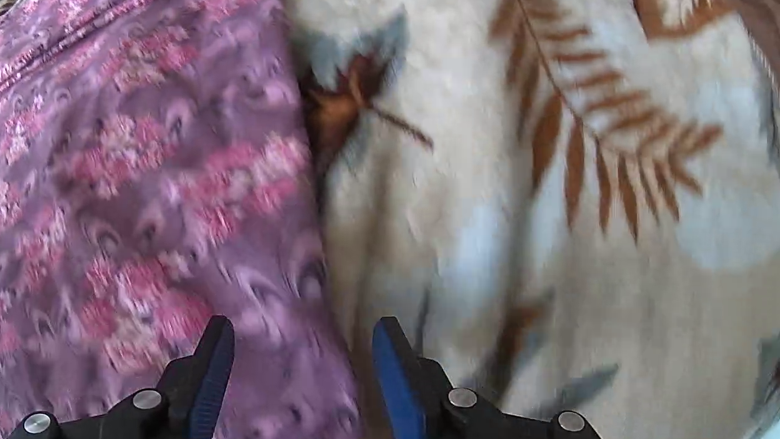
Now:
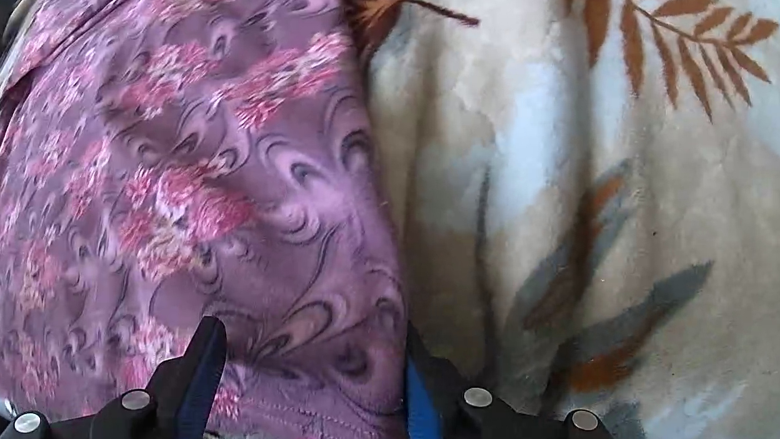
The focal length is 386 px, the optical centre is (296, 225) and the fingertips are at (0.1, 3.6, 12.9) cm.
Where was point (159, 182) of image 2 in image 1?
[120, 274]
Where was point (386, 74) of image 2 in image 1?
[340, 190]
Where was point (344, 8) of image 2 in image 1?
[302, 106]
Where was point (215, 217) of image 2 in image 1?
[180, 319]
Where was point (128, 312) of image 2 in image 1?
[97, 394]
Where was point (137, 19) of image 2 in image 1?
[89, 73]
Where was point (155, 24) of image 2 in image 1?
[109, 87]
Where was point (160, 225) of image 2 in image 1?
[124, 318]
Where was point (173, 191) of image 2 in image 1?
[135, 286]
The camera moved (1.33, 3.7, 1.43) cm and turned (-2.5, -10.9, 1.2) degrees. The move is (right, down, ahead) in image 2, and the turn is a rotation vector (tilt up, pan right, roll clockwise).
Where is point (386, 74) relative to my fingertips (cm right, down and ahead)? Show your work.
Match in image 1: (340, 190)
Lens distortion: too large to triangulate
Depth by eye ≈ 13.9 cm
Right of the camera ≈ 3.5 cm
Down from the camera ≈ -5.9 cm
Offset = (right, down, depth) − fingertips = (3.5, -5.9, 13.9) − (0.1, 3.6, 12.9) = (3.4, -9.5, 1.0) cm
Between the fingers? no
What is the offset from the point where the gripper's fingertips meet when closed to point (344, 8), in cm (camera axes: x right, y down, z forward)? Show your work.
Match in image 1: (302, 106)
Lens distortion: too large to triangulate
Depth by eye ≈ 16.3 cm
Right of the camera ≈ 2.3 cm
Down from the camera ≈ -10.4 cm
Offset = (right, down, depth) − fingertips = (2.3, -10.4, 16.3) − (0.1, 3.6, 12.9) = (2.2, -14.0, 3.4) cm
Between the fingers? no
